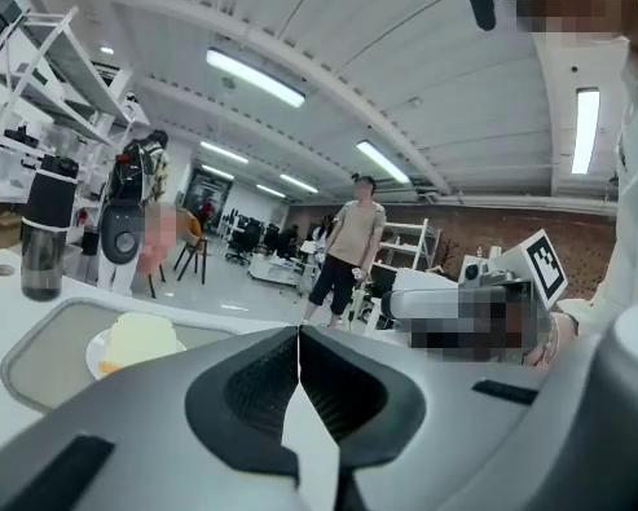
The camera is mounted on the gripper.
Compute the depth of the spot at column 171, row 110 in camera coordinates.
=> 2.90 metres
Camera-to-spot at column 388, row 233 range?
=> 4.26 metres
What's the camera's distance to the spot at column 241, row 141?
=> 4.02 metres
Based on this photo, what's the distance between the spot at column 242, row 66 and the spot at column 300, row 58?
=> 0.62 metres
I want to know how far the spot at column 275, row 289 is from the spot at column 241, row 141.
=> 3.58 metres
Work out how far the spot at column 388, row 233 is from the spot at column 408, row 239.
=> 0.48 metres
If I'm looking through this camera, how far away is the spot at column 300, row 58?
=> 1.43 metres
